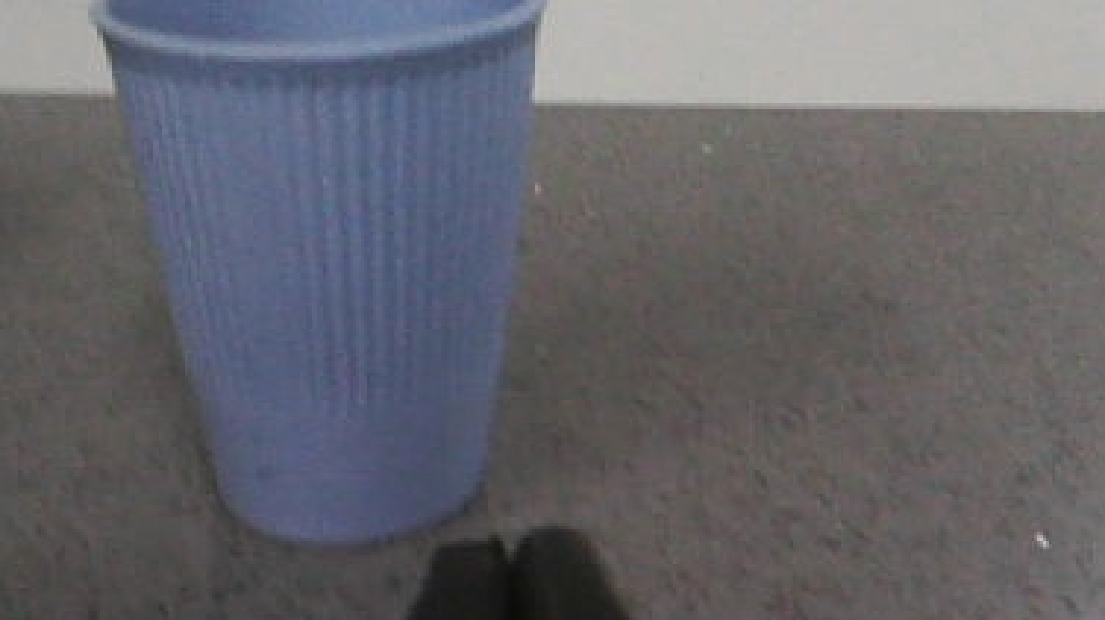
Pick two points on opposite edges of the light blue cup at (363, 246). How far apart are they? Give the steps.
Actual size ≈ 6.5 cm
Edge pixels: (160, 246), (515, 246)
Size in pixels = 515 − 160 = 355 px
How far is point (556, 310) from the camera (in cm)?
38.5
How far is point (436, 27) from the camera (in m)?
0.300
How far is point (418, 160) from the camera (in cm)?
24.1
